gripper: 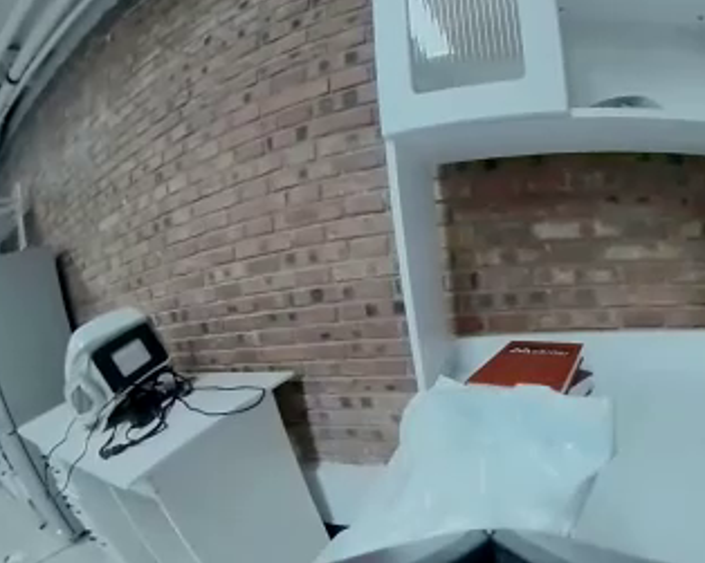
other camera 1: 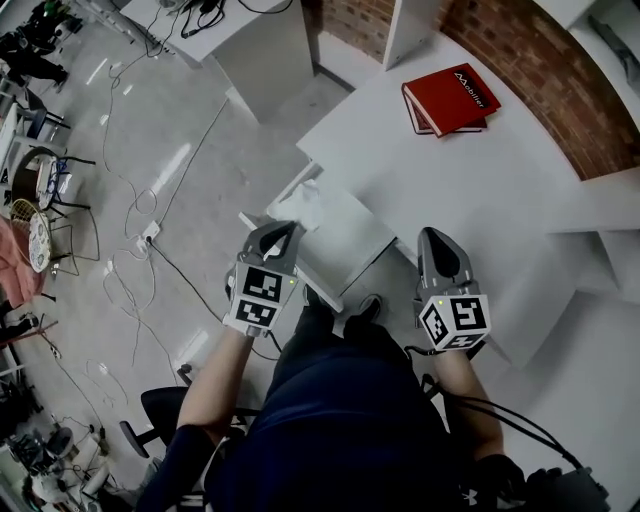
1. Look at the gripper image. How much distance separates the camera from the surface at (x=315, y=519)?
104.9 cm
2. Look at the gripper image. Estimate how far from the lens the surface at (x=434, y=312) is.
70.2 cm
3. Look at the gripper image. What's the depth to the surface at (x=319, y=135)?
96.8 cm
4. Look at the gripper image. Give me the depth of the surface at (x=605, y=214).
64.9 cm
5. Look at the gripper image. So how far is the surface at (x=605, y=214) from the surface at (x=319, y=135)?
76.9 cm
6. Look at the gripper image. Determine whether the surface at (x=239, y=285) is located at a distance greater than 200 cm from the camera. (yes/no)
no
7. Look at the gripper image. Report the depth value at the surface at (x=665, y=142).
46.2 cm
